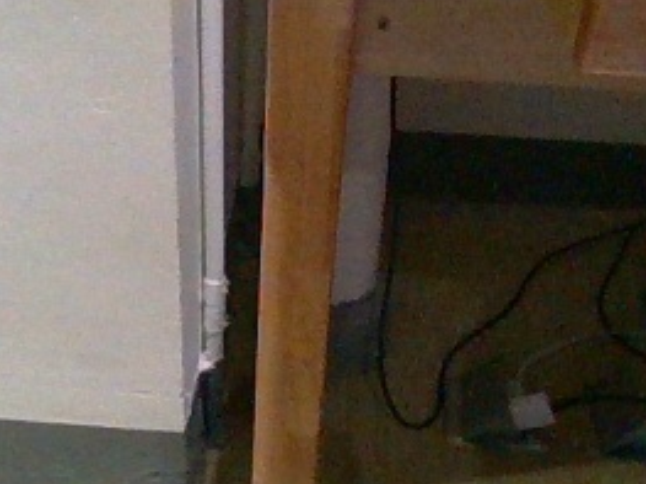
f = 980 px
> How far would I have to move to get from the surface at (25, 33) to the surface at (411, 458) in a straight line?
About 636 millimetres, straight-line.
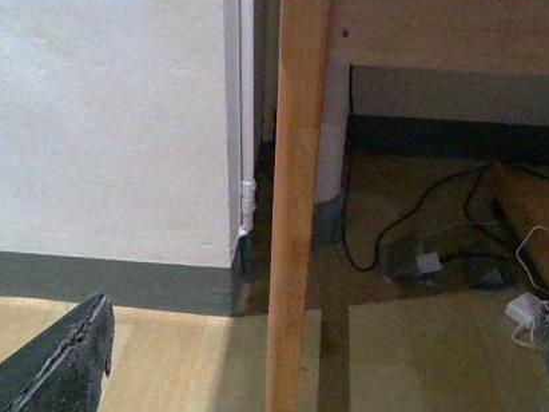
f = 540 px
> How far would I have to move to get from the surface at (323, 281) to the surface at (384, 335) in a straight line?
About 185 millimetres, straight-line.
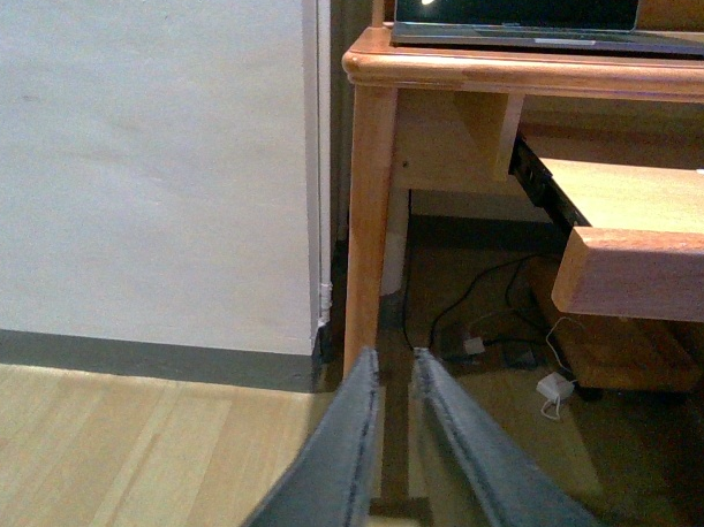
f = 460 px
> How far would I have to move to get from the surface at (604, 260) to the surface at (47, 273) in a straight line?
About 986 millimetres, straight-line.
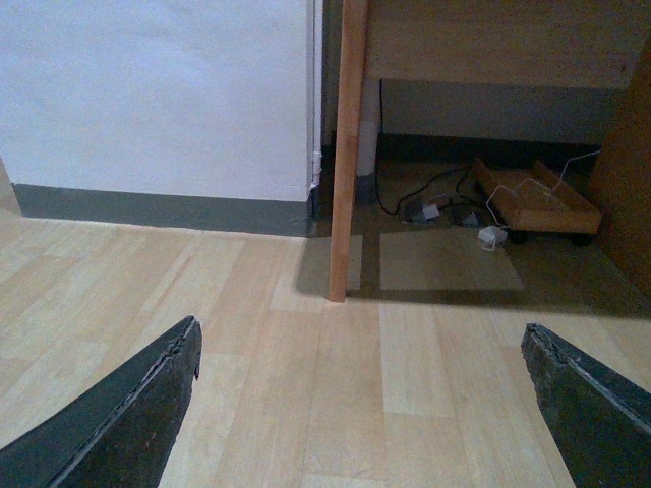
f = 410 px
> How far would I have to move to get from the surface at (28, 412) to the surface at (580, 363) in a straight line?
About 820 millimetres, straight-line.
